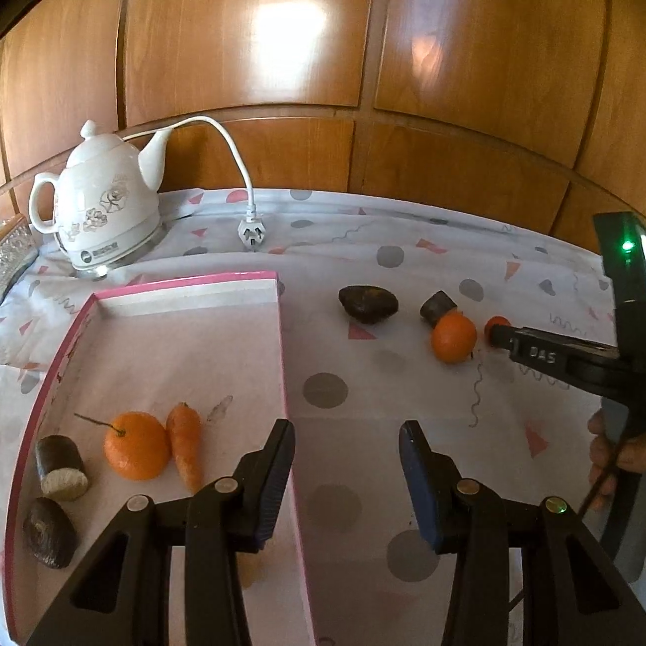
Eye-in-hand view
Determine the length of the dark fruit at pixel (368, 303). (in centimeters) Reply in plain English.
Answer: It's about 4.6 centimeters long.
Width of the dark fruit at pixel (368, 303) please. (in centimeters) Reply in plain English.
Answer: It measures about 3.2 centimeters.
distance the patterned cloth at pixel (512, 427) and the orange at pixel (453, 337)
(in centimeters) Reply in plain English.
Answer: Approximately 8.3 centimeters.
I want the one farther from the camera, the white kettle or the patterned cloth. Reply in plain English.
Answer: Farther: the white kettle
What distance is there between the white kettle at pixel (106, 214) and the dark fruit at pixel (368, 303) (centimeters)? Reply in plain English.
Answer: I get 31.1 centimeters.
